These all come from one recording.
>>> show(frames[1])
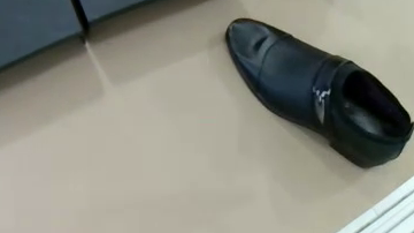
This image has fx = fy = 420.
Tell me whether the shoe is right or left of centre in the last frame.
right
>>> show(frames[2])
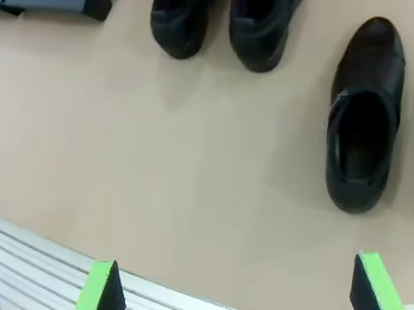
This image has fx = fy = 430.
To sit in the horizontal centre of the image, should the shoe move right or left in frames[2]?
left
